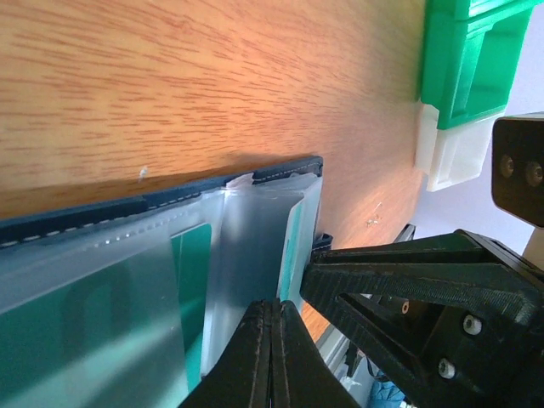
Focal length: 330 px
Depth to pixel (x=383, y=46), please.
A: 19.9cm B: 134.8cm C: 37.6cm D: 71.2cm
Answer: A
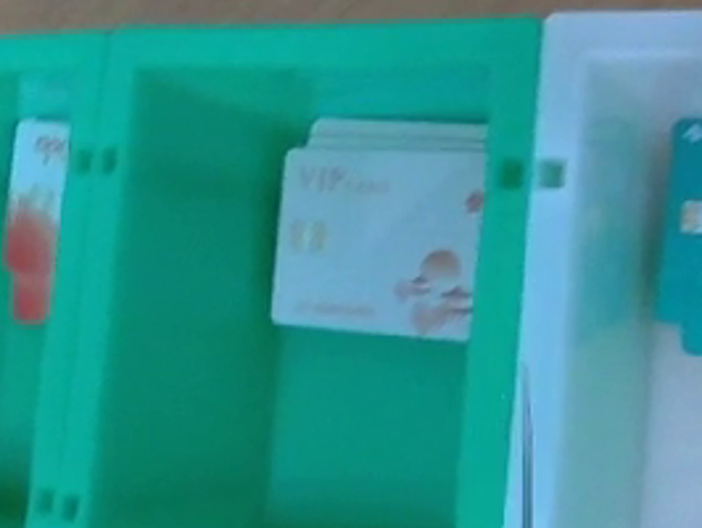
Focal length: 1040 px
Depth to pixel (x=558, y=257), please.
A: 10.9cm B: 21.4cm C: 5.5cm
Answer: B
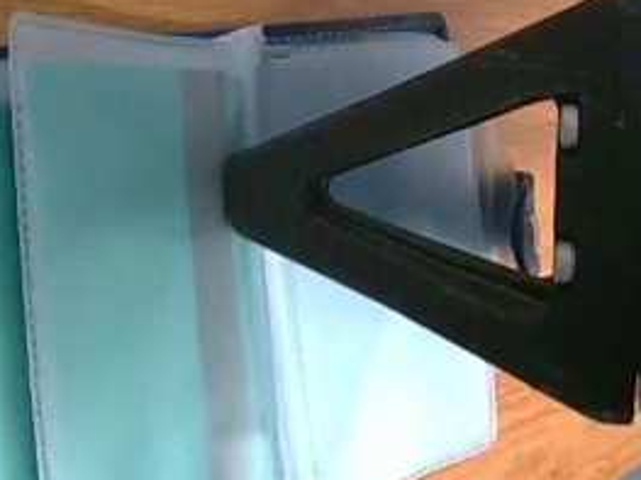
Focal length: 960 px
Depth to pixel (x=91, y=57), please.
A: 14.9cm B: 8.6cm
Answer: A
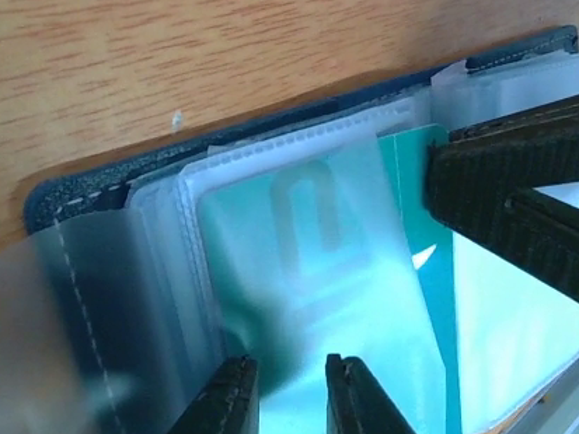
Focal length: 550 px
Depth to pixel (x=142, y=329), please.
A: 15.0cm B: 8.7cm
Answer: B
